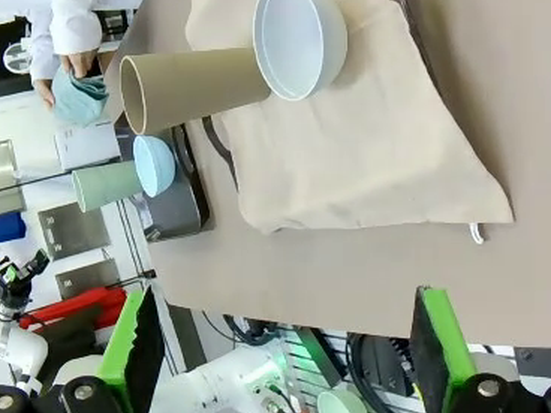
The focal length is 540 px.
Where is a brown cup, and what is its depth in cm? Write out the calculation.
Location: (169, 90)
Opposite edges: (182, 52), (201, 115)
Size in pixels = sqrt((201 - 182)^2 + (115 - 52)^2) = 66 px
True size: about 7.1 cm
Distance from the camera = focal length * true size / size in pixels = 540 * 7.1 / 66 = 58.1 cm
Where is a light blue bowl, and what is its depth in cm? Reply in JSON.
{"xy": [153, 153], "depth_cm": 93.3}
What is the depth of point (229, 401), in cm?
110.8
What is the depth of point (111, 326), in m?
4.205
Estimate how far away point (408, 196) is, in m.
0.462
